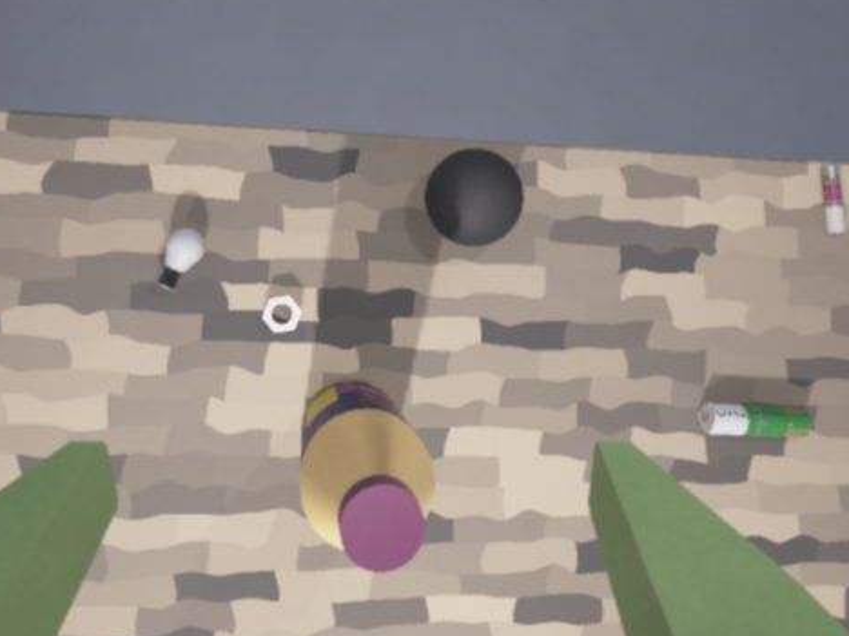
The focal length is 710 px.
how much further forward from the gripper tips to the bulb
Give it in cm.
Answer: 26.8 cm
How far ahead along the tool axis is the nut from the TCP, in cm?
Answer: 26.8 cm
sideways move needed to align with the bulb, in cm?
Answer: 11.8 cm left
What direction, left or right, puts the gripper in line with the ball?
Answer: right
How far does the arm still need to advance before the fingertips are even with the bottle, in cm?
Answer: 12.4 cm
